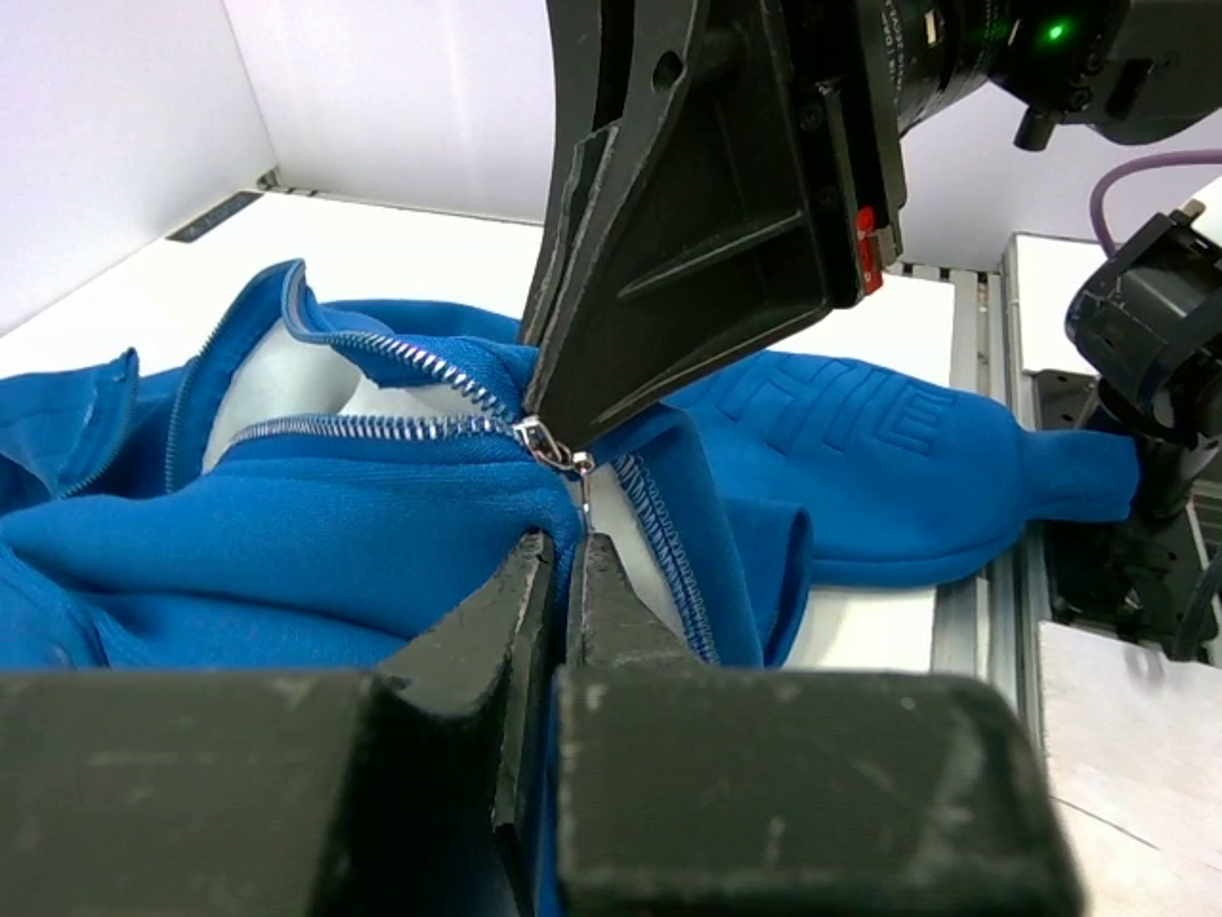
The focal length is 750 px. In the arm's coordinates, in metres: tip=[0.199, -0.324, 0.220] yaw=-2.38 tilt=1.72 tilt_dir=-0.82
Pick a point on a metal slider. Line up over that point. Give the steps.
Metal slider: pixel (550, 449)
Where the gripper would land: (569, 550)
Error right in the image ≈ -0.003 m
Error up in the image ≈ 0.013 m
Image right, in the arm's axes = (cos(yaw), sin(yaw)) = (cos(-2.38), sin(-2.38)) = (-0.724, -0.690)
Image up, in the arm's axes = (-sin(yaw), cos(yaw)) = (0.690, -0.724)
Move = error right × image right + error up × image up = -0.003 × (-0.724, -0.690) + 0.013 × (0.690, -0.724) = (0.011, -0.007) m
Goal = tip + move = (0.199, -0.324) + (0.011, -0.007) = (0.210, -0.331) m
Length of the move = √(0.011² + (-0.007)²) = 0.013 m
Lined up before the move (within 0.02 m)? 0.013 < 0.02, so yes
